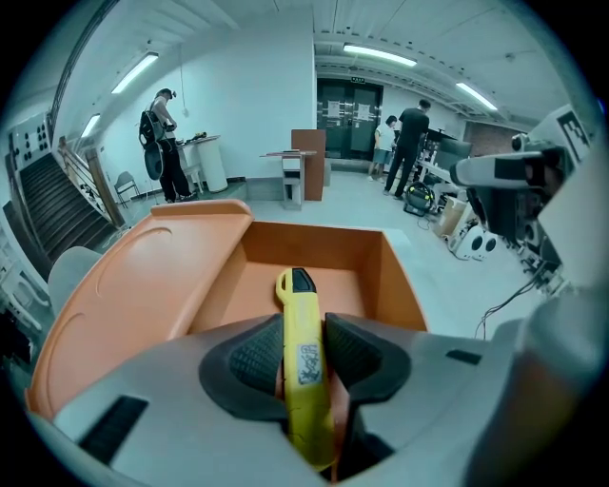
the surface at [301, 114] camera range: 154 centimeters
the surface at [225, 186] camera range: 195 centimeters
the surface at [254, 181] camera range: 214 centimeters
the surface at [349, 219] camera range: 182 centimeters
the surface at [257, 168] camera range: 205 centimeters
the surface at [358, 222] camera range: 177 centimeters
